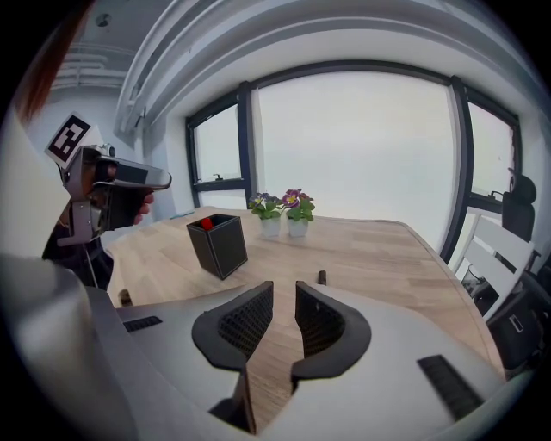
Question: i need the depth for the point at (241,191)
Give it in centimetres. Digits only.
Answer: 117.1

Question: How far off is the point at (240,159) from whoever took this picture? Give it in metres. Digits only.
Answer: 1.001

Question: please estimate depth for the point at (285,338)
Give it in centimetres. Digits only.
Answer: 13.9

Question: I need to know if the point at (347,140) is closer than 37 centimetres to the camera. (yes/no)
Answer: No.

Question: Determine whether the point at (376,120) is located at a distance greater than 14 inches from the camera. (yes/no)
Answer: Yes.

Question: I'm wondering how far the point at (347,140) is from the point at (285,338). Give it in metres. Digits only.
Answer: 1.007

